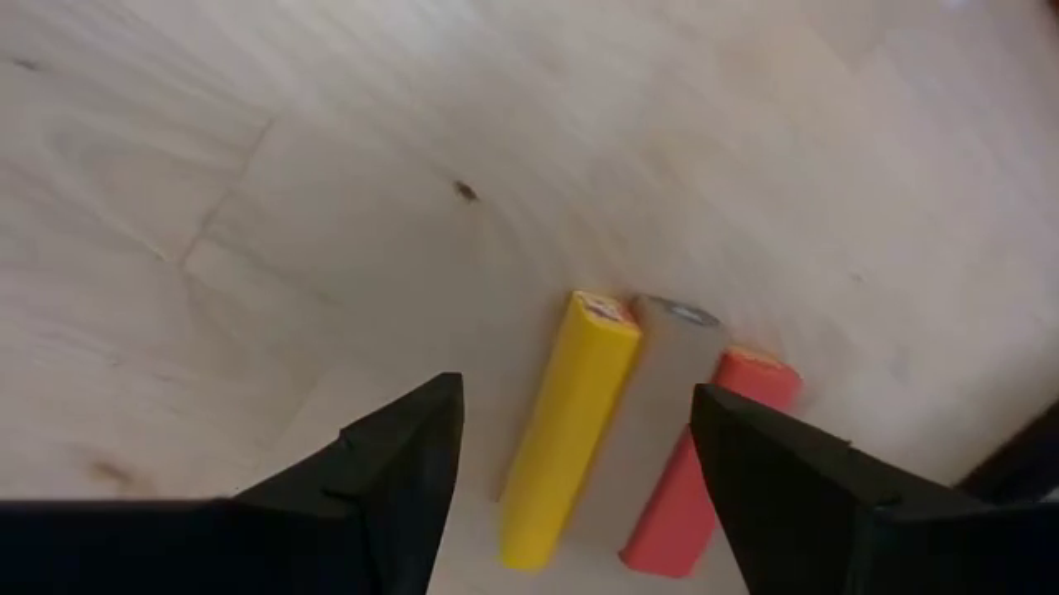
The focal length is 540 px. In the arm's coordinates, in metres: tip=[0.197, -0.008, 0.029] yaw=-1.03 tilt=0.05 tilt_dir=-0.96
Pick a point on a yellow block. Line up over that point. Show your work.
Yellow block: at (593, 349)
Going straight down, the gripper lands at: (572, 349)
Error right in the picture ≈ 0.005 m
Error up in the picture ≈ 0.001 m
Picture right, in the arm's axes = (cos(yaw), sin(yaw)) = (cos(-1.03), sin(-1.03)) = (0.515, -0.857)
Picture up, in the arm's axes = (-sin(yaw), cos(yaw)) = (0.857, 0.515)
Move = error right × picture right + error up × picture up = 0.005 × (0.515, -0.857) + 0.001 × (0.857, 0.515) = (0.003, -0.004) m
Goal = tip + move = (0.197, -0.008) + (0.003, -0.004) = (0.200, -0.012) m
Distance to move = √(0.003² + (-0.004)²) = 0.005 m
Already lined up (within 0.02 m)? 0.005 < 0.02, so yes
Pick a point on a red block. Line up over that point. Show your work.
Red block: at (679, 519)
Going straight down, the gripper lands at: (572, 349)
Error right in the picture ≈ 0.033 m
Error up in the picture ≈ -0.056 m
Picture right, in the arm's axes = (cos(yaw), sin(yaw)) = (cos(-1.03), sin(-1.03)) = (0.515, -0.857)
Picture up, in the arm's axes = (-sin(yaw), cos(yaw)) = (0.857, 0.515)
Move = error right × picture right + error up × picture up = 0.033 × (0.515, -0.857) + (-0.056) × (0.857, 0.515) = (-0.031, -0.057) m
Goal = tip + move = (0.197, -0.008) + (-0.031, -0.057) = (0.166, -0.065) m
Distance to move = √((-0.031)² + (-0.057)²) = 0.065 m
Already lined up (within 0.02 m)? 0.065 ≥ 0.02, so no
